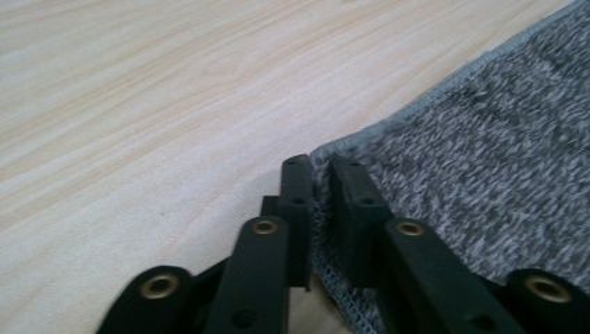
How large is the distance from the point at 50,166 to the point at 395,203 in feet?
0.43

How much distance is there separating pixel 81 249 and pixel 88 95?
68mm

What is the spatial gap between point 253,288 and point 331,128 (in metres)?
0.09

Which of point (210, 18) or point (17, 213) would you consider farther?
point (210, 18)

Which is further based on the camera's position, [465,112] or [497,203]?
[465,112]

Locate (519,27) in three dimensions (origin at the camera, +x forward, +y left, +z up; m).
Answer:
(0.162, -0.121, 0.076)

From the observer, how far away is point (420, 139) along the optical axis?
11.2cm

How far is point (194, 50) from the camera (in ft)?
0.47

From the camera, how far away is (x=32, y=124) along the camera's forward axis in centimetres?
12.5

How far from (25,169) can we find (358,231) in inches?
5.07

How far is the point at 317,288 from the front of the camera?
88 mm

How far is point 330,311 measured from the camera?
89 millimetres

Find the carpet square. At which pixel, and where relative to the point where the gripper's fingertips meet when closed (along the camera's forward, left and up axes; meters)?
(486,160), offset (-0.006, -0.059, 0.010)

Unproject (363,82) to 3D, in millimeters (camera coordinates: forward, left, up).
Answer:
(141, -32, 40)

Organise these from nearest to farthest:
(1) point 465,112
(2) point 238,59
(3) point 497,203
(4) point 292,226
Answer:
(4) point 292,226 < (3) point 497,203 < (1) point 465,112 < (2) point 238,59

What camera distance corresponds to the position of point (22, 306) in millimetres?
98

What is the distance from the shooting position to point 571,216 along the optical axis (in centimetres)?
9.8

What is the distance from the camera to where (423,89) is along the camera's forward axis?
14.1cm
